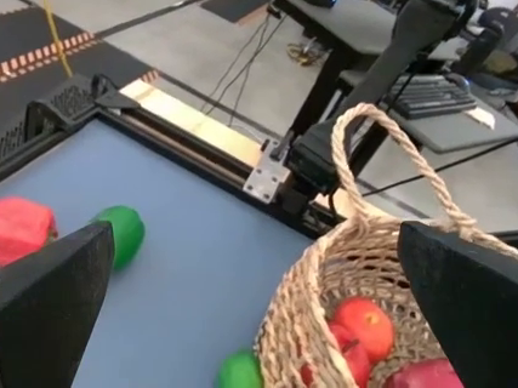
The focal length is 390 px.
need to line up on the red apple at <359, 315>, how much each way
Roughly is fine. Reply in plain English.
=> To face the red apple at <359, 315> head-on, the hand should translate 0.15 m to the right and 0.26 m down.
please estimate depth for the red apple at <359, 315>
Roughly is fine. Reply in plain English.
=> Looking through the camera, the red apple at <359, 315> is about 0.46 m away.
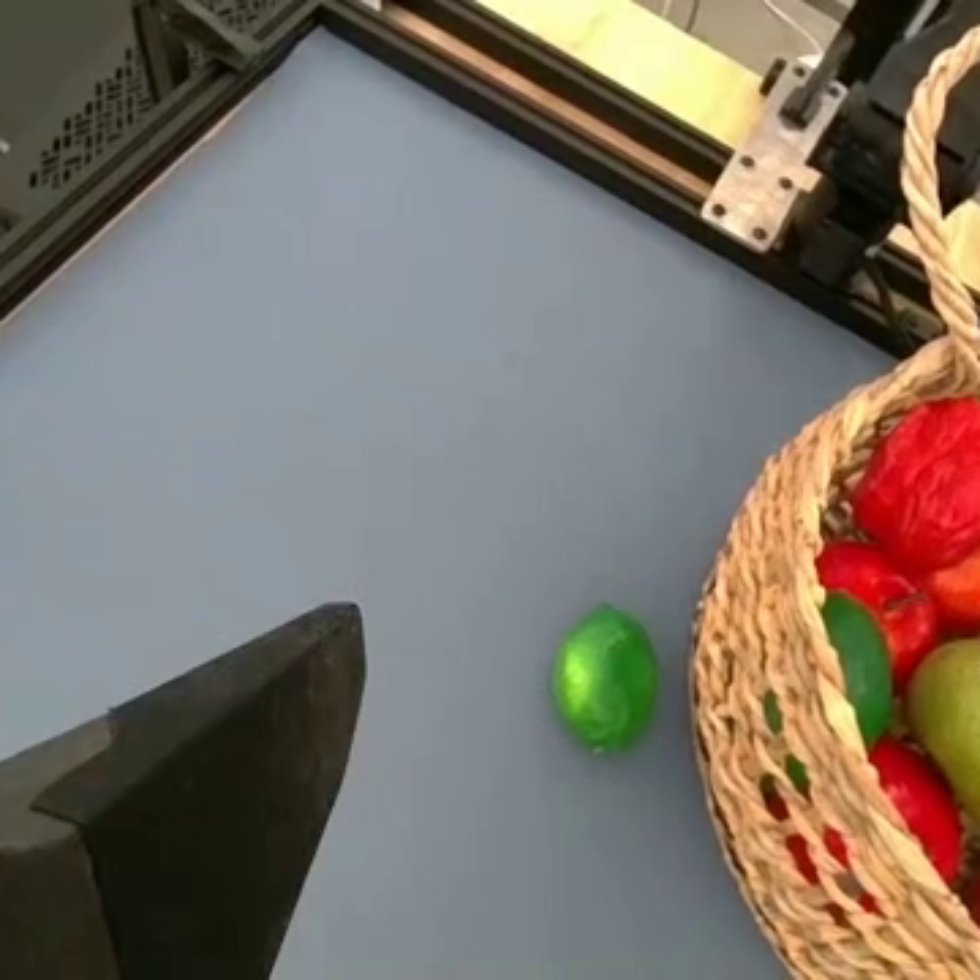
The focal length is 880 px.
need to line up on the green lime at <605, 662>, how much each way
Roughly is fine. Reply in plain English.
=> To face the green lime at <605, 662> head-on, the hand should translate 0.01 m to the left and 0.15 m down.
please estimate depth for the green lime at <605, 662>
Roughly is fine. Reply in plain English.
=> Looking through the camera, the green lime at <605, 662> is about 0.41 m away.
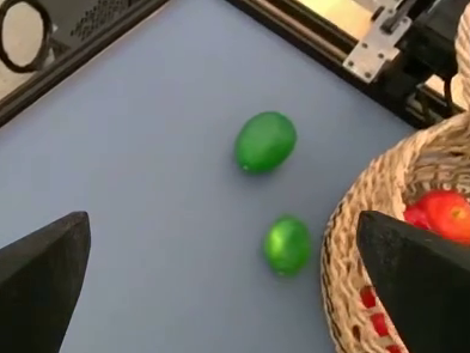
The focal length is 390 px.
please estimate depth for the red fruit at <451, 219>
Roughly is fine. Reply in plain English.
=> Looking through the camera, the red fruit at <451, 219> is about 0.42 m away.
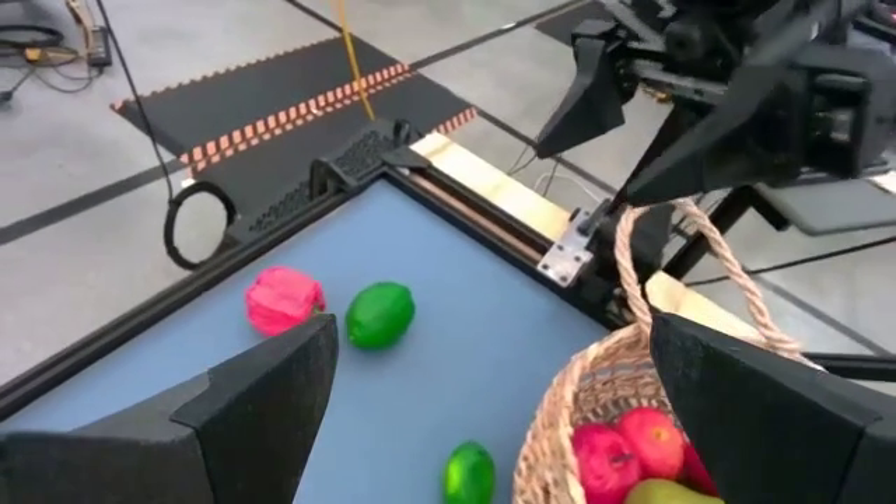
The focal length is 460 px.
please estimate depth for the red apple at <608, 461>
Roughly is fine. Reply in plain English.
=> Looking through the camera, the red apple at <608, 461> is about 0.41 m away.
